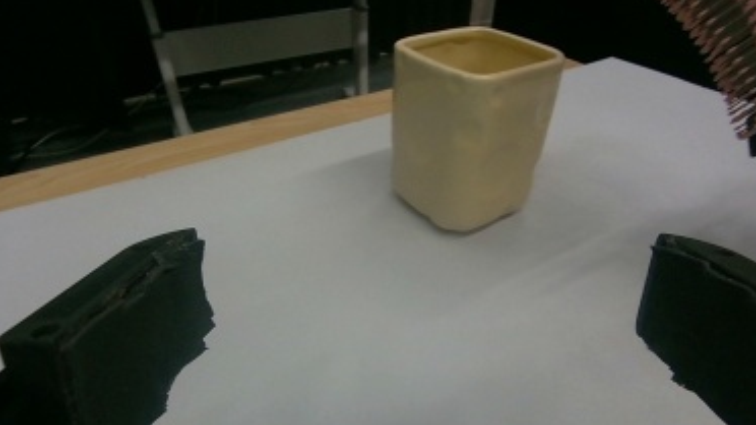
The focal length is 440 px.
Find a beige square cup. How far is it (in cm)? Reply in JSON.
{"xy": [450, 163], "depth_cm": 26.5}
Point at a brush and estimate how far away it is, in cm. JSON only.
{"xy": [746, 23], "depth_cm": 17.6}
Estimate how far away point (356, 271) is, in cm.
27.5
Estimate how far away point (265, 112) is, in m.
1.888
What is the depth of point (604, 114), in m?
0.457
